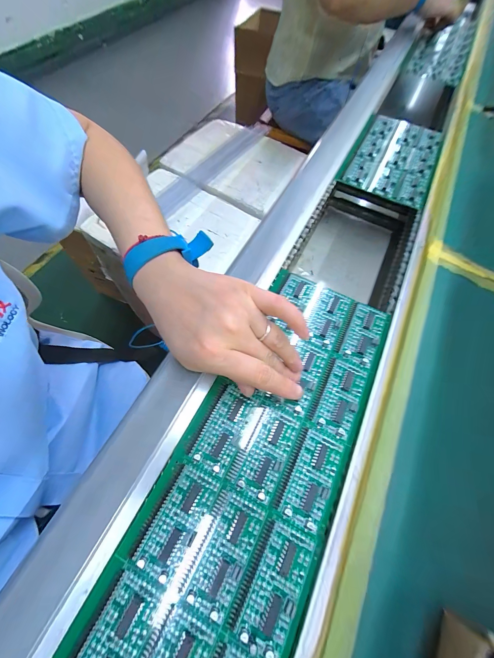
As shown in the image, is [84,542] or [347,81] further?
[347,81]

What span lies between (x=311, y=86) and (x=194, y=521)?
1081 millimetres

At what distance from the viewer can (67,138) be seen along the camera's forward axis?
0.753ft

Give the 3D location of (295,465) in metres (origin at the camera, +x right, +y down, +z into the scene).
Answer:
(0.038, 0.107, 0.206)

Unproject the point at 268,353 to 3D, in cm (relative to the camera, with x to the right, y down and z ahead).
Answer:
(1.7, 1.9, 20.3)

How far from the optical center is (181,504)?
190mm

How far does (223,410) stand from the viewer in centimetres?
22.1

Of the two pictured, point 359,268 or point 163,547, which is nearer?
point 163,547

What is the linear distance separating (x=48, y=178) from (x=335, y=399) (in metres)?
0.31

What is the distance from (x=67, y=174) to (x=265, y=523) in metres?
0.33

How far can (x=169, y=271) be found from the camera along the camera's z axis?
0.20 m

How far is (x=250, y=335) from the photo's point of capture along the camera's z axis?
0.19 m

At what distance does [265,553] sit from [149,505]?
0.09 meters

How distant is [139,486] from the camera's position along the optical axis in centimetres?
19.3

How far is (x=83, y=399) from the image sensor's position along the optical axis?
1.108 ft

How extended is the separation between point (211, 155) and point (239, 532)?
2.786ft

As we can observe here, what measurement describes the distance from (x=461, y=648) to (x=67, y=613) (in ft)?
0.71

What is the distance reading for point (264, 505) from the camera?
0.632 ft

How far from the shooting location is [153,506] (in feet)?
0.62

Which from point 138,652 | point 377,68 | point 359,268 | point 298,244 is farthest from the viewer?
point 377,68

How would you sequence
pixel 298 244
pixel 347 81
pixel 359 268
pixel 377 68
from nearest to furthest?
pixel 298 244 < pixel 359 268 < pixel 377 68 < pixel 347 81

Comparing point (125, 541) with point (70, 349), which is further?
point (70, 349)

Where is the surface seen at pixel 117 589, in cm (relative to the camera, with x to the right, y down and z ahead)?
(-8.3, 16.7, 16.8)
